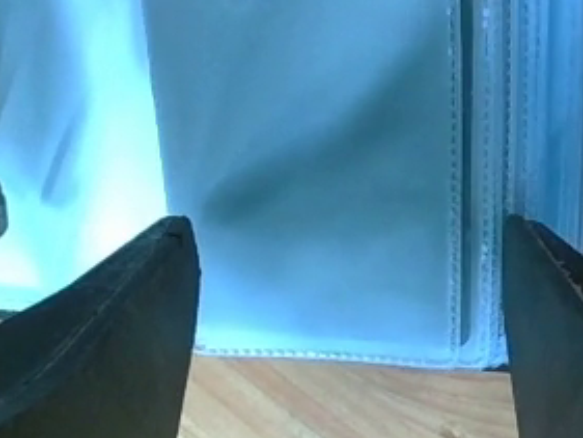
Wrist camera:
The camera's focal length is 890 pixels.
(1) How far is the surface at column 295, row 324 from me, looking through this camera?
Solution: 16.4 cm
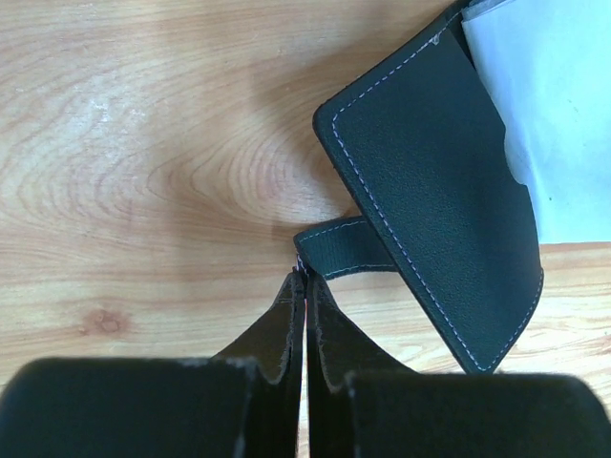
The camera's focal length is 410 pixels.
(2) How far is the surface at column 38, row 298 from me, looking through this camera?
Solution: 14.0 cm
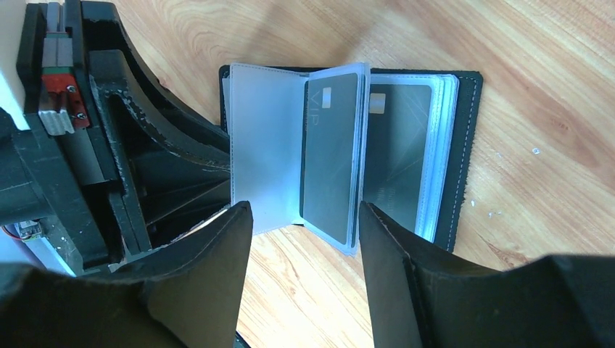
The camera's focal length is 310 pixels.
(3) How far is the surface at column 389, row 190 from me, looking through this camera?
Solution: 17.7 cm
